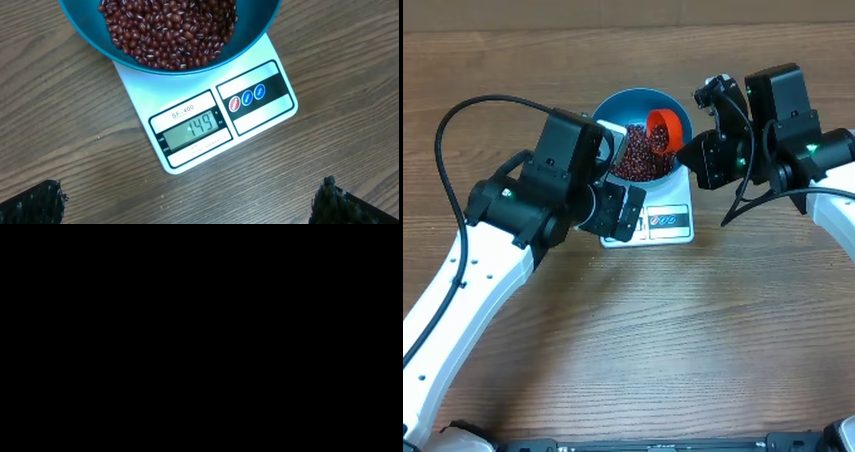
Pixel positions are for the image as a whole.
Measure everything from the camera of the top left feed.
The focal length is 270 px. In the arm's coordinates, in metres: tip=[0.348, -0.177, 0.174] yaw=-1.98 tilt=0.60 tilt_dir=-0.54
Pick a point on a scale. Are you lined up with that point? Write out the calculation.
Scale: at (212, 121)
Going straight down, the gripper lands at: (176, 160)
Offset right in the picture ≈ 0.035 m
Offset up in the picture ≈ 0.038 m
Picture right, in the arm's axes = (cos(yaw), sin(yaw)) = (cos(-1.98), sin(-1.98)) = (-0.398, -0.917)
Picture up, in the arm's axes = (-sin(yaw), cos(yaw)) = (0.917, -0.398)
Move = offset right * picture right + offset up * picture up = 0.035 * (-0.398, -0.917) + 0.038 * (0.917, -0.398) = (0.021, -0.047) m
New position = tip + move = (0.348, -0.177) + (0.021, -0.047) = (0.369, -0.224) m
Length of the move = sqrt(0.021^2 + (-0.047)^2) = 0.051 m
Lined up (within 0.02 m)? 0.051 >= 0.02, so no
